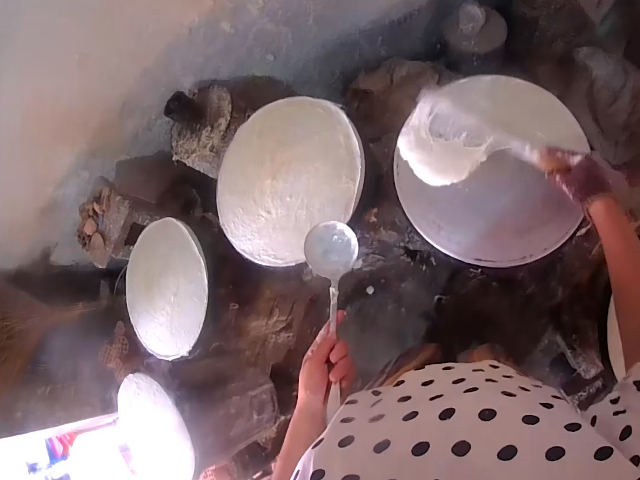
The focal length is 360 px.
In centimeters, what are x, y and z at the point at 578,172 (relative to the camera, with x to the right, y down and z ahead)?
(38.0, -10.8, 43.1)

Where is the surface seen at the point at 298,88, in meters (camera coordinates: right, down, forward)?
(-0.098, -0.579, 1.297)

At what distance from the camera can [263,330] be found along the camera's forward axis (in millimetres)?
1143

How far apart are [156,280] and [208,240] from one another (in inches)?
7.51

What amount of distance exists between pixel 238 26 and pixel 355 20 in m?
0.435

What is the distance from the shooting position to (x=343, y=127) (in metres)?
0.711

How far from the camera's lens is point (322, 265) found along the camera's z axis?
608 mm

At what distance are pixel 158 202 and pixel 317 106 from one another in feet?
3.107

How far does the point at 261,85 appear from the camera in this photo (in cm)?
121.8

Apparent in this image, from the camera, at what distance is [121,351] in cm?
142.4

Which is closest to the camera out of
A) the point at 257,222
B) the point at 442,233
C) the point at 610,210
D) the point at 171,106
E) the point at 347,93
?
the point at 610,210

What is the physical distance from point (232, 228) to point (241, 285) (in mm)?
212

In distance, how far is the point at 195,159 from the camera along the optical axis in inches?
41.44

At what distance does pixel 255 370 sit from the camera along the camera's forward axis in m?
1.247

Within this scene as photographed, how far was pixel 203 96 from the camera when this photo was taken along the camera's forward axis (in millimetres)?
1057

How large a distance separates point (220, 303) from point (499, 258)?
663 mm

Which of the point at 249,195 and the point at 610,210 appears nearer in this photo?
the point at 610,210

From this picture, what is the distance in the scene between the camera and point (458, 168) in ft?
1.978

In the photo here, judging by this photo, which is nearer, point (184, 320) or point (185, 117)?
point (184, 320)

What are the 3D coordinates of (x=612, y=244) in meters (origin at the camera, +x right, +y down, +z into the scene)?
(0.377, 0.001, 0.355)

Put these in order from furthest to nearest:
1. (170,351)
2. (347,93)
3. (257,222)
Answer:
(347,93) > (170,351) > (257,222)

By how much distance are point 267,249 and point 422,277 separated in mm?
834
